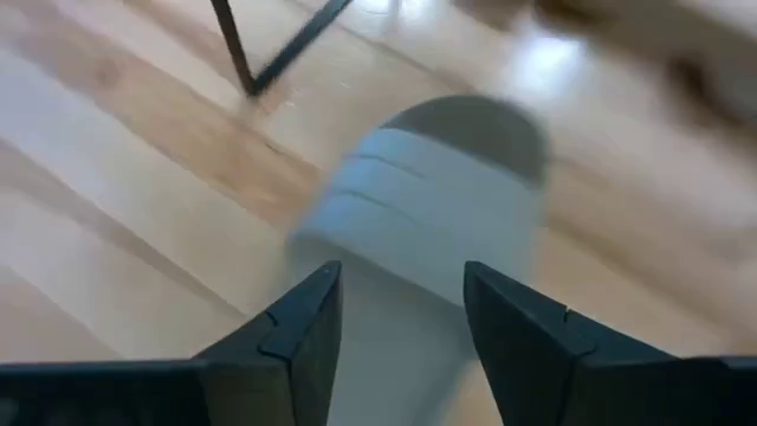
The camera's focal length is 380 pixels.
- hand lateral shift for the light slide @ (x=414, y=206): right 0.9 cm
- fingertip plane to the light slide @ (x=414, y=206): 8.6 cm
